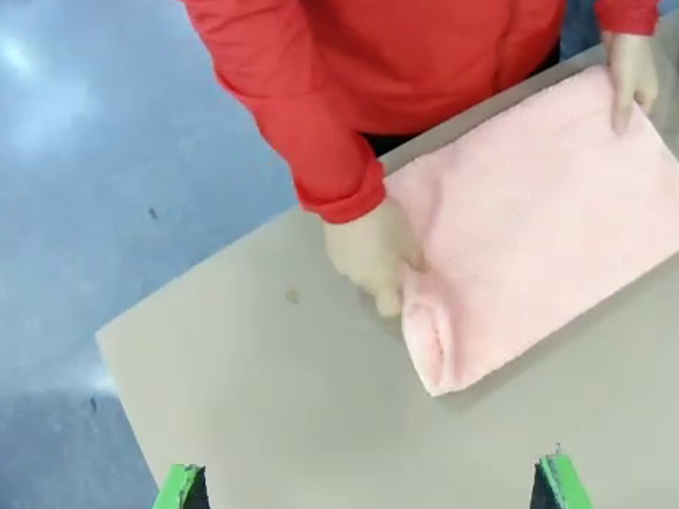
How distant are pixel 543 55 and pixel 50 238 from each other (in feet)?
5.641

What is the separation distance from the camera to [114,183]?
1.878 meters

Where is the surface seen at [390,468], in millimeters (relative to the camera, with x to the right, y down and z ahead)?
(55, 234, 610)

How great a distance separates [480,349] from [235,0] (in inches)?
17.22

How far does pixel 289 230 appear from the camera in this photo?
72.0cm

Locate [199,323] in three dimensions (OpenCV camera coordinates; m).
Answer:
(-0.173, 0.083, 0.703)

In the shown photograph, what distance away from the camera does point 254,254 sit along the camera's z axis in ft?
2.357

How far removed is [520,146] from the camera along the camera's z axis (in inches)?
26.87

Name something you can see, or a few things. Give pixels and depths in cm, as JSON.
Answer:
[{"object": "towel", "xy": [552, 223], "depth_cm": 65.5}]

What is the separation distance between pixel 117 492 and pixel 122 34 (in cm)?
168.4

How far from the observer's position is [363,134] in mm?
849

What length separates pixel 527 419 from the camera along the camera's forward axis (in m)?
0.599

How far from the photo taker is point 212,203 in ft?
5.827

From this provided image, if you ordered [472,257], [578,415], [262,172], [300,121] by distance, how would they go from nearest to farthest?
[300,121], [578,415], [472,257], [262,172]

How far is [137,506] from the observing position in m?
1.531

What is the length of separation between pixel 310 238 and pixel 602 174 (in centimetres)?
36.9

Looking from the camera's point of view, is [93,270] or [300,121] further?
[93,270]

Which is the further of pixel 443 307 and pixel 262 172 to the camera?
pixel 262 172
